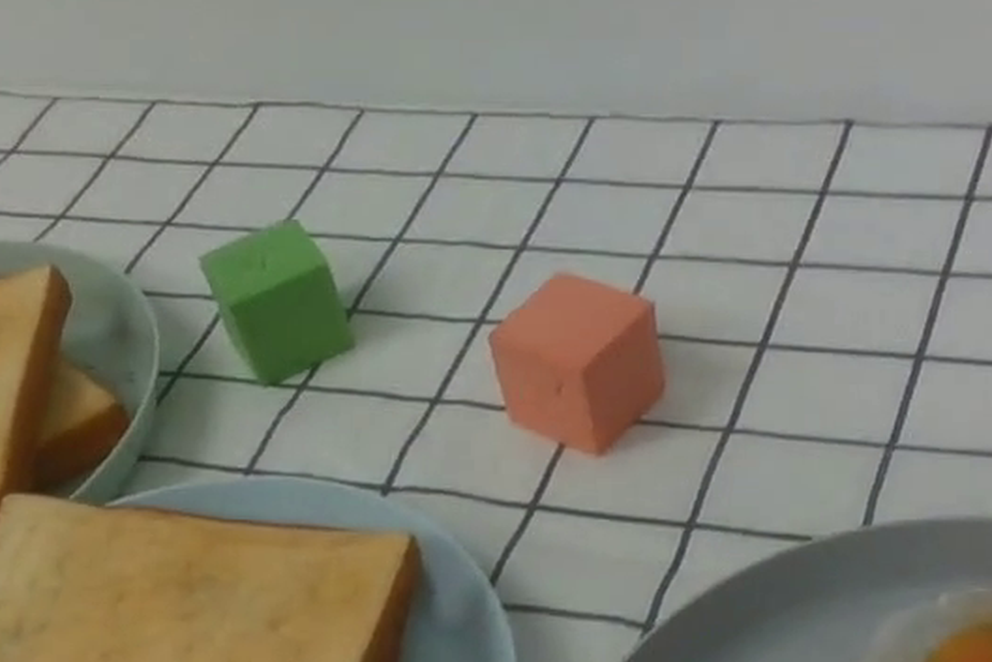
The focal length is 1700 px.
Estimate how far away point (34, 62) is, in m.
0.734
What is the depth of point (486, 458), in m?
0.517
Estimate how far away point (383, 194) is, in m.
0.637
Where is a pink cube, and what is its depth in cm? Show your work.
Position in the image: (576, 357)
Edges: (518, 424), (644, 298)
Span in the image = sqrt((644 - 518)^2 + (424 - 298)^2) = 178 px
Physical span ≈ 5.5 cm
Distance from the camera = focal length * physical span / span in the image = 1700 * 5.5 / 178 = 52.5 cm
